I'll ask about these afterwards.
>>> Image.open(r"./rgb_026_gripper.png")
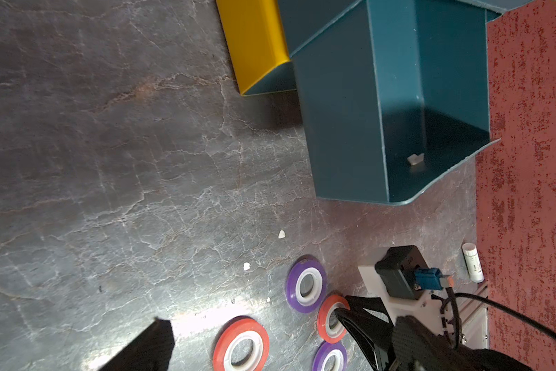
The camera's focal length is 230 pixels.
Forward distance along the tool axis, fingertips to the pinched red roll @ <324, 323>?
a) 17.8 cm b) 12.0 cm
b)
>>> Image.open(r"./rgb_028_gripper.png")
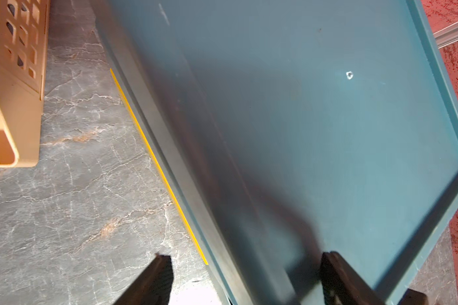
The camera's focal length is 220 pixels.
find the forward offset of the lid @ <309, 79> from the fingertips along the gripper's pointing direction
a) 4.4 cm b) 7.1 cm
a)
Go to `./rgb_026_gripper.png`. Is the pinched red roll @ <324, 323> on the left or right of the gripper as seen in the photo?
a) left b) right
b)
